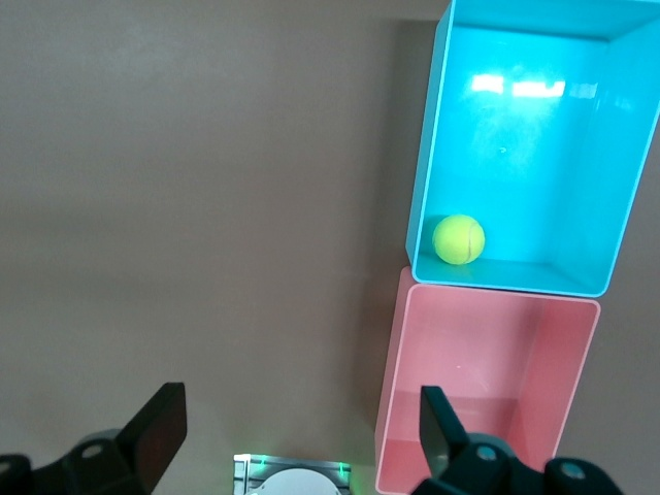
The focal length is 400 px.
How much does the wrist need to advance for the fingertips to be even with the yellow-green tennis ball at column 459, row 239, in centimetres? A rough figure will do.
roughly 35 cm
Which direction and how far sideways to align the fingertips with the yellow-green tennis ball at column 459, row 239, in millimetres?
right: 175 mm
